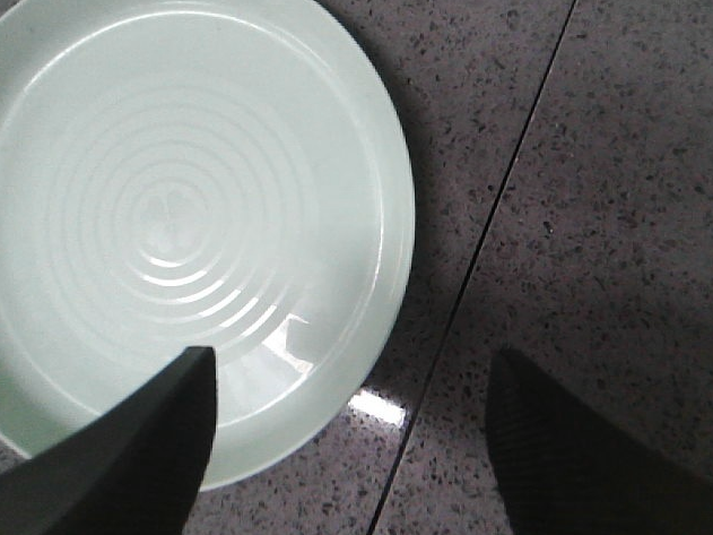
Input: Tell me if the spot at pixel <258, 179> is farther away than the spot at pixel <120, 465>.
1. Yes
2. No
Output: 1
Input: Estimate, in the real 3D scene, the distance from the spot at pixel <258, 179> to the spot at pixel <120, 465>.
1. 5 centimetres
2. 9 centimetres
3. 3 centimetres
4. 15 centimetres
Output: 4
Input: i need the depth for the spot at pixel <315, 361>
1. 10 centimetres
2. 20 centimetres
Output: 2
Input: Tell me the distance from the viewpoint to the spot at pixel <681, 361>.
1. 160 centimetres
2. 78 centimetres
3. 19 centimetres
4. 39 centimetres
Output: 3
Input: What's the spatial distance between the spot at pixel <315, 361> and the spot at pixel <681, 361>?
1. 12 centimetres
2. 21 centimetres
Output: 1
